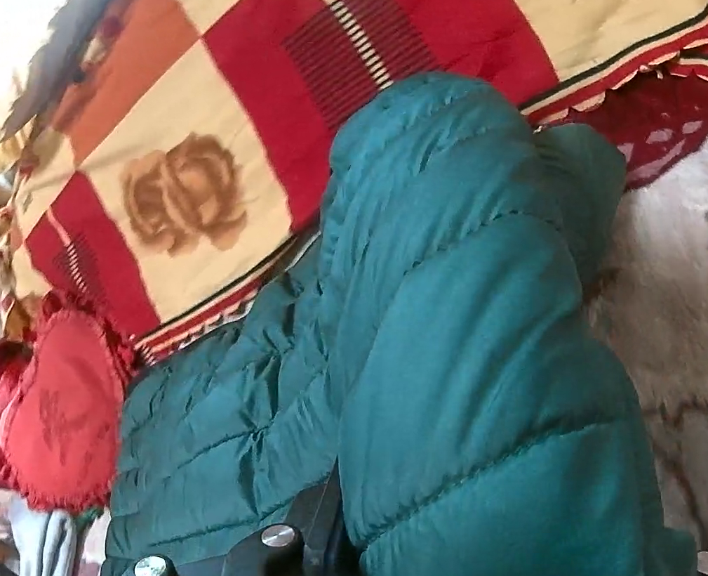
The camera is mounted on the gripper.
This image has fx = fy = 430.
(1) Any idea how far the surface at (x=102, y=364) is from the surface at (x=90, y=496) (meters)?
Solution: About 0.225 m.
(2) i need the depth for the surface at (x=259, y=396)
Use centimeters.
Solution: About 20.0 cm.
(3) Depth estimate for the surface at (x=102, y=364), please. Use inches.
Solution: 24.0 in from the camera.
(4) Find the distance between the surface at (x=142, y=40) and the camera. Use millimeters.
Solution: The camera is 416 mm from the surface at (x=142, y=40).
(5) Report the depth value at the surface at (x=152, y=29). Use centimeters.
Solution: Roughly 40.7 cm from the viewpoint.
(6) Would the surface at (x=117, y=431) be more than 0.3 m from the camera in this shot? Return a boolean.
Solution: True
